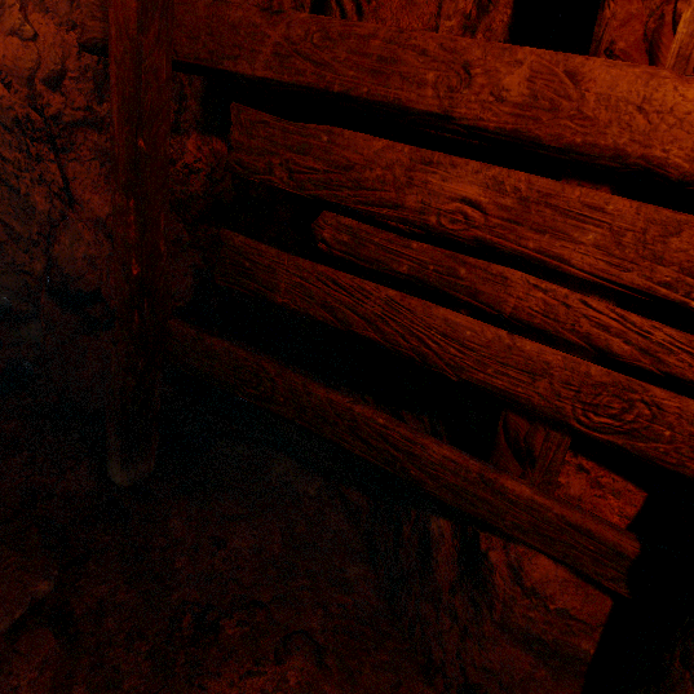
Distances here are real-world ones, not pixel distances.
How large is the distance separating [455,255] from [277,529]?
1.86 metres

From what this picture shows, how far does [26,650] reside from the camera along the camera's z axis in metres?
1.68

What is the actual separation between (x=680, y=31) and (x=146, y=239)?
6.23 ft

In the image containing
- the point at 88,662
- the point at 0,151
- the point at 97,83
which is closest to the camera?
the point at 88,662

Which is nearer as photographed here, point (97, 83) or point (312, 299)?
point (312, 299)

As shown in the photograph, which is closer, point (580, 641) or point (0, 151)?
point (580, 641)

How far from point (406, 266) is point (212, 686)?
1.78 meters

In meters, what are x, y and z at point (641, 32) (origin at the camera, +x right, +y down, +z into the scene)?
(0.78, -0.83, 1.07)

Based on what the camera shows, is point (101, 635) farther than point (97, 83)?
No

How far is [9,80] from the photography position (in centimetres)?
240

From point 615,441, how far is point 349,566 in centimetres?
156

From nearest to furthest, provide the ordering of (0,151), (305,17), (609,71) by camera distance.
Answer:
(609,71) < (305,17) < (0,151)

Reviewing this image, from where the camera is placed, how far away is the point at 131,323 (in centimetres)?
188

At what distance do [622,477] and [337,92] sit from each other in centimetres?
174

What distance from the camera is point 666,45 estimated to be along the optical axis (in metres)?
1.07

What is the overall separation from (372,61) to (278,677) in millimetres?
2332

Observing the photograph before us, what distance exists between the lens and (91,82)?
225 cm

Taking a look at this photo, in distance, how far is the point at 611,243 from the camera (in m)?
1.20

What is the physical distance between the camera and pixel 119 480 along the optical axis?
2.33 metres

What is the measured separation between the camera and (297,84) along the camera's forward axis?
1395 mm

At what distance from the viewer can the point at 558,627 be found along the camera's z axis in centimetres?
169

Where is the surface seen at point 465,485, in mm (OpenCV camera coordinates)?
(466, 540, 1665)

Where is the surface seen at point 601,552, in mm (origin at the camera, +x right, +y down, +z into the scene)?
(905, 727, 1530)
